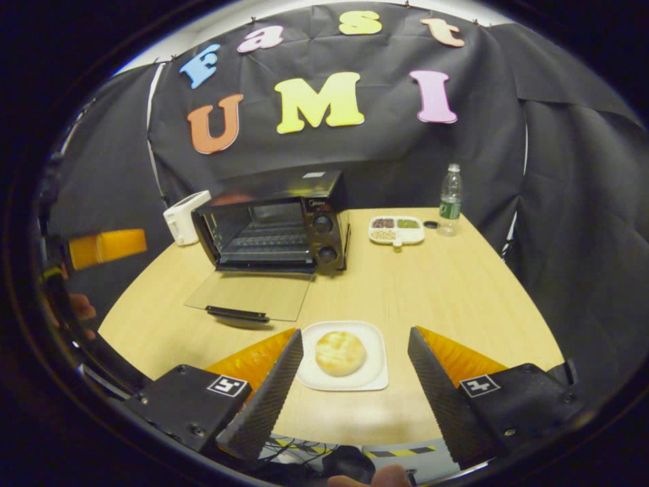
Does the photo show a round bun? yes
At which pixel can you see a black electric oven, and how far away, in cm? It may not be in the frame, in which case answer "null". x=278, y=226, 60.8 cm
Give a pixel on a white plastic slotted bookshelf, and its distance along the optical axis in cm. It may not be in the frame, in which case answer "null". null
